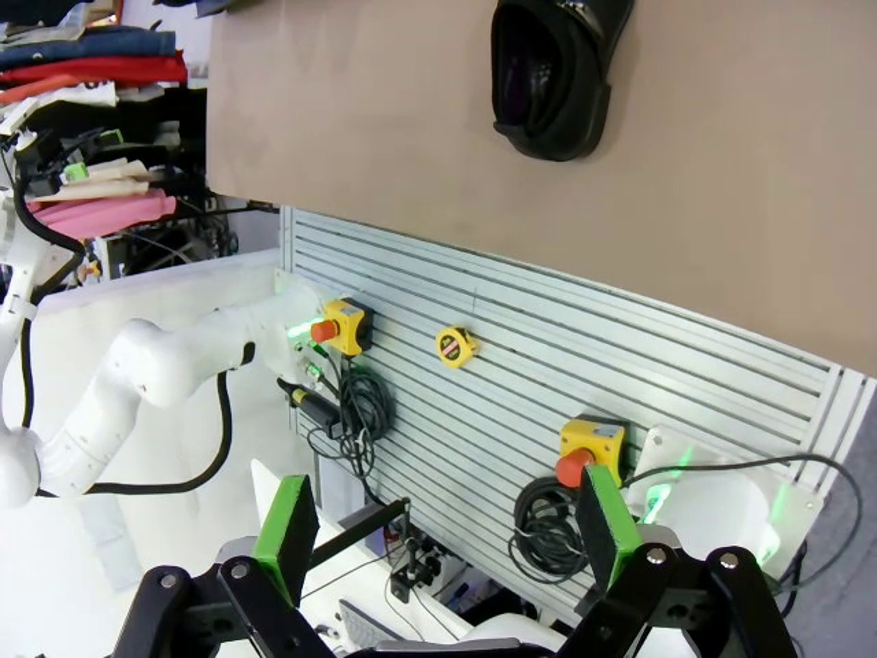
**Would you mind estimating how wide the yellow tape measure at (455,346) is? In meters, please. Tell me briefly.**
I'd estimate 0.061 m.

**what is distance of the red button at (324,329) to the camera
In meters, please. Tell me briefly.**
Estimated at 0.831 m.

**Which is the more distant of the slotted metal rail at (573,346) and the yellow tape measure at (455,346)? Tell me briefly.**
That's the yellow tape measure.

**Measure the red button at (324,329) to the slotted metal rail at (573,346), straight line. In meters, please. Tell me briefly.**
My estimate is 0.424 m.

